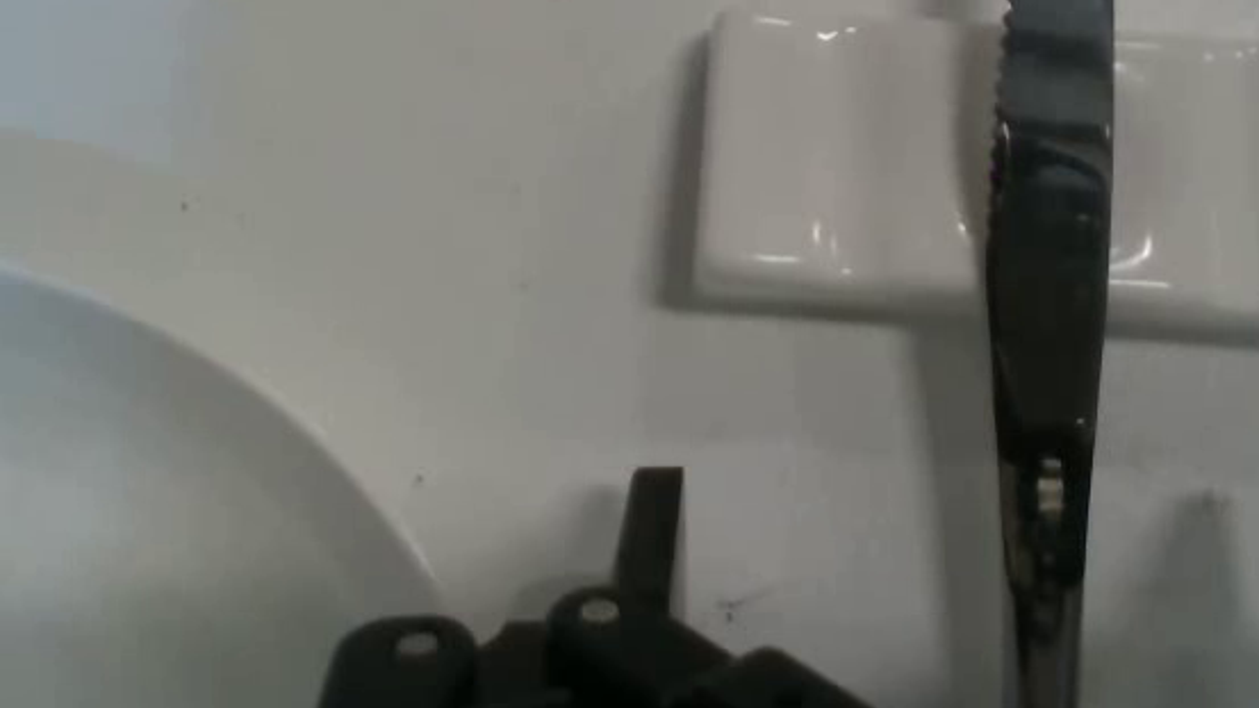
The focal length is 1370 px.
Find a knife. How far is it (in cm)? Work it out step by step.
Location: (1050, 210)
Edges: (990, 226), (1110, 233)
Size in the image = √((1110 - 990)² + (233 - 226)²) = 120 px
Real size ≈ 1.7 cm
Distance = focal length · real size / size in the image = 1370 · 1.7 / 120 = 19.4 cm
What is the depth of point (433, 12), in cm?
21.7
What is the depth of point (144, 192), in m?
0.213
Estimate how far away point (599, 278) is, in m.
0.214
